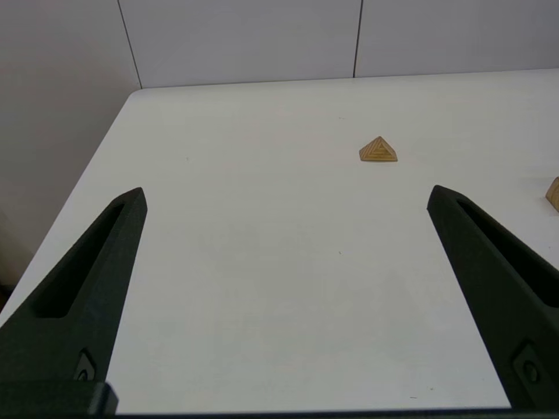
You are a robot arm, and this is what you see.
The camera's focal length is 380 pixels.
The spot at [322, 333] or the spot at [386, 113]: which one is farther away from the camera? spot at [386, 113]
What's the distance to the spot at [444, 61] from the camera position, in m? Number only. 0.696
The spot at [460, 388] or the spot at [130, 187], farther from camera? spot at [130, 187]
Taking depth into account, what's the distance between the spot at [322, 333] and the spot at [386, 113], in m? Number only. 0.407
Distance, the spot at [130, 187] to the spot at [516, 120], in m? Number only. 0.569
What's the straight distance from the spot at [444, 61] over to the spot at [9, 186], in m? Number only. 0.970
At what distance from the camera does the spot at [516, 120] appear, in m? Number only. 0.581
